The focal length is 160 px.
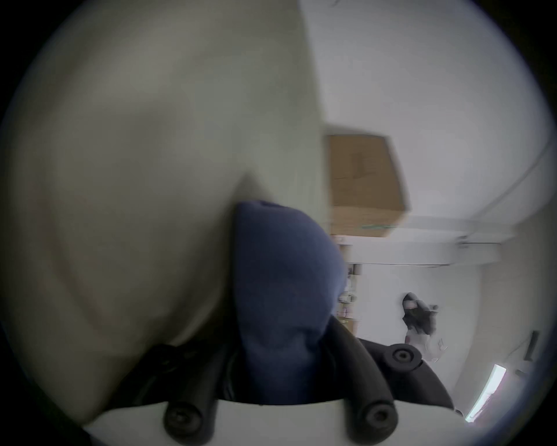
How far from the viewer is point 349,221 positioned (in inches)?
39.77

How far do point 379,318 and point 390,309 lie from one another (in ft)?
1.047

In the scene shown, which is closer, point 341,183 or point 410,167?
point 341,183

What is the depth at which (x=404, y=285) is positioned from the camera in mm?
2657

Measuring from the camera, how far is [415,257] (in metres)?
2.422

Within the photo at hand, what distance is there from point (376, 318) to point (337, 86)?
3726 millimetres

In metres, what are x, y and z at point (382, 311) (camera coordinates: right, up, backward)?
(2.119, -1.801, -2.641)

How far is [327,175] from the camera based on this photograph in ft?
3.136

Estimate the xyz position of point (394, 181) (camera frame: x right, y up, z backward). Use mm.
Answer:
(699, 259, -822)

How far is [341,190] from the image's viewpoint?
89.9 cm

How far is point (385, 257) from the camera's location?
8.553ft

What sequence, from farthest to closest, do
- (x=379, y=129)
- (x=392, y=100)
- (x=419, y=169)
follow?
(x=419, y=169) > (x=379, y=129) > (x=392, y=100)

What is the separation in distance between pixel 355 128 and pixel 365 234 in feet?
2.568

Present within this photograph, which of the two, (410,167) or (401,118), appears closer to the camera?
(401,118)

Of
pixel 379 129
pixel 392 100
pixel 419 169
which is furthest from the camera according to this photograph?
pixel 419 169

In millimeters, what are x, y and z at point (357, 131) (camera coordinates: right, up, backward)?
(563, 655, -972)

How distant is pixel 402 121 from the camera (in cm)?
75.3

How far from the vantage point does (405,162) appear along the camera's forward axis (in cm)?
107.4

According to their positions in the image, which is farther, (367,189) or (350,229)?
(350,229)

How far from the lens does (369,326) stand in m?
2.612

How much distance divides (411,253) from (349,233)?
243.0 cm

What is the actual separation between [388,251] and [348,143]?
244.0 cm

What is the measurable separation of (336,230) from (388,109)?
0.933m
